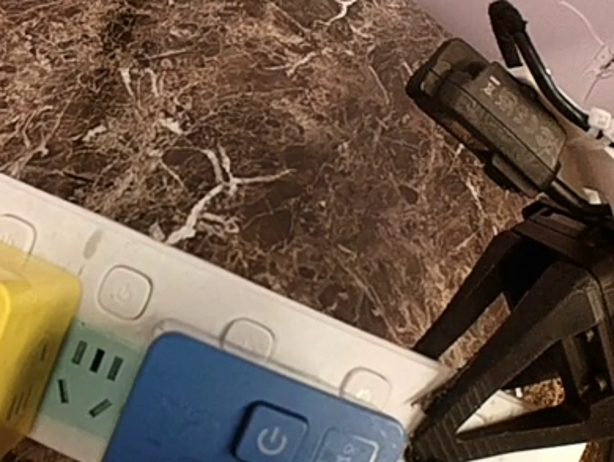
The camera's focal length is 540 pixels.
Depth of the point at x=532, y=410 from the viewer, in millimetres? Roughly 180 millimetres.
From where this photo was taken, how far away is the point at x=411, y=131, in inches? Roughly 16.4 inches.
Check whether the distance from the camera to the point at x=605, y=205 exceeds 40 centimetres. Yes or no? No.
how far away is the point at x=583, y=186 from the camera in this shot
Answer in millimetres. Roughly 183 millimetres.
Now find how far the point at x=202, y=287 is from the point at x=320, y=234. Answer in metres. Roughly 0.156 metres.
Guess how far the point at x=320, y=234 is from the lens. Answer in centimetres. Roughly 31.2 centimetres.
